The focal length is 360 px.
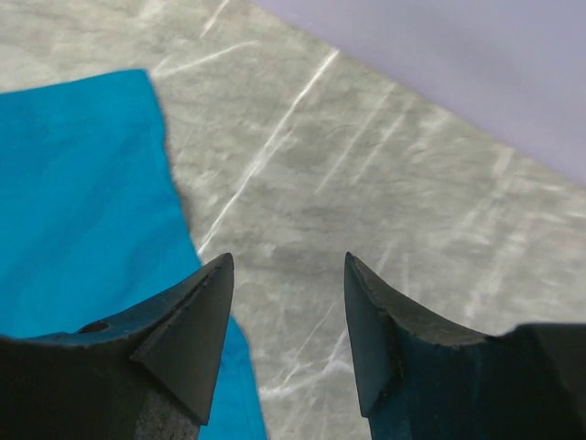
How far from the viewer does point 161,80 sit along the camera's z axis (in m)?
0.193

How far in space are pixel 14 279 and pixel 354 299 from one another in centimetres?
17.3

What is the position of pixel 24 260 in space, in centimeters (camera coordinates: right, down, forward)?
(-13.9, 2.1, 17.9)

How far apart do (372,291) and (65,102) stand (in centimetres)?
17.7

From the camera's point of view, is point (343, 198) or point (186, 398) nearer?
point (186, 398)

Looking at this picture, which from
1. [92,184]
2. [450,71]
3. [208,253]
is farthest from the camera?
[450,71]

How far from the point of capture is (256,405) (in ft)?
0.763

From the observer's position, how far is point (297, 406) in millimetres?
243

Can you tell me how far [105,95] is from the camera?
184 mm

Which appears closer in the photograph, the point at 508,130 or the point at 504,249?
the point at 508,130

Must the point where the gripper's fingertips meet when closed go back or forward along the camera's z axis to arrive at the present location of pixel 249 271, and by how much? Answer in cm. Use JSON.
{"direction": "forward", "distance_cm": 7.2}

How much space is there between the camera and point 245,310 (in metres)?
0.223

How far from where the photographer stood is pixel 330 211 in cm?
23.5

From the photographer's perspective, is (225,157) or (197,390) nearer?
(197,390)

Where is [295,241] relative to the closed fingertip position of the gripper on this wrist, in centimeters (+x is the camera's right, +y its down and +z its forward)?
(0.2, -0.4, 8.0)

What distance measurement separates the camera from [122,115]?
18.8 cm

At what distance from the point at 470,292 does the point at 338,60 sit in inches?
7.97

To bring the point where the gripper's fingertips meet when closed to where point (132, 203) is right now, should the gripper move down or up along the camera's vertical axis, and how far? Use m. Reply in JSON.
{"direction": "up", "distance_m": 0.027}

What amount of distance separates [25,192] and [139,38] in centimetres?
9.7

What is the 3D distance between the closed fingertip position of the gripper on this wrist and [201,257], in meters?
0.081

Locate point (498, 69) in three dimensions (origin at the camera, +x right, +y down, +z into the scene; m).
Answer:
(0.129, -0.097, 0.232)

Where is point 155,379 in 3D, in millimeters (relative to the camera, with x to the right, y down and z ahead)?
(-29, 32, 71)

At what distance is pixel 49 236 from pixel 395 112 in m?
0.217

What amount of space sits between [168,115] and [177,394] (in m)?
0.156

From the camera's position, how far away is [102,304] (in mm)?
194

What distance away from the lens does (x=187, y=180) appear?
8.00 inches

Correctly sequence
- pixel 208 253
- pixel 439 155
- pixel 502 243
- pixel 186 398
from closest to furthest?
pixel 186 398
pixel 208 253
pixel 439 155
pixel 502 243
